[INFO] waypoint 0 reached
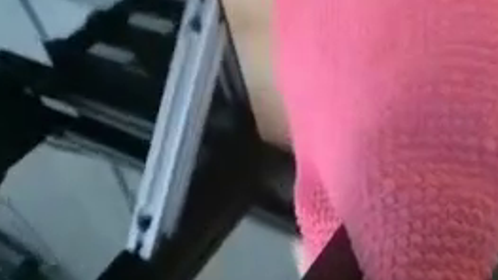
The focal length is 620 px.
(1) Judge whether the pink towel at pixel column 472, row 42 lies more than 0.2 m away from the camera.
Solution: No
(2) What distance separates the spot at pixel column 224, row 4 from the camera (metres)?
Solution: 0.336
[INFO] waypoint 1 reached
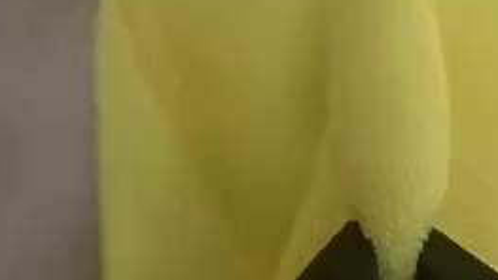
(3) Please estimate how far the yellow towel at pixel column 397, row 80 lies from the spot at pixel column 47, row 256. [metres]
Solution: 0.076
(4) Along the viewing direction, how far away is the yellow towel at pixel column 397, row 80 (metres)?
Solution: 0.116
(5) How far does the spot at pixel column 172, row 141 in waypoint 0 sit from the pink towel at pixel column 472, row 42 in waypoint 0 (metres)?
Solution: 0.271
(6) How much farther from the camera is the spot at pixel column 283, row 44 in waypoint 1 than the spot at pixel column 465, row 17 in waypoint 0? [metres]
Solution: 0.046
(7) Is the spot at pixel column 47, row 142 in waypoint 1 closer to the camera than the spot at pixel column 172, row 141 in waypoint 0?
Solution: Yes
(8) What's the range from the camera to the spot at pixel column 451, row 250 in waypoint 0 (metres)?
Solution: 0.078
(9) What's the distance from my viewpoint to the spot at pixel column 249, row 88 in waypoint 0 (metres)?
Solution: 0.373
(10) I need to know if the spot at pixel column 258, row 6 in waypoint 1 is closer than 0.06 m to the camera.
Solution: No
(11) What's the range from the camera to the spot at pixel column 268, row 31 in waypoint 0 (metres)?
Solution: 0.328
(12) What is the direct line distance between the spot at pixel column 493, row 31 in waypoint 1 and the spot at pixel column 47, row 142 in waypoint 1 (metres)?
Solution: 0.112
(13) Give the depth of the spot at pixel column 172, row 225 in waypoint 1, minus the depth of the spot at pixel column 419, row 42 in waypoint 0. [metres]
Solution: 0.041
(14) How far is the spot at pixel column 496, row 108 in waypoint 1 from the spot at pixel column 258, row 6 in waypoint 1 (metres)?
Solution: 0.067
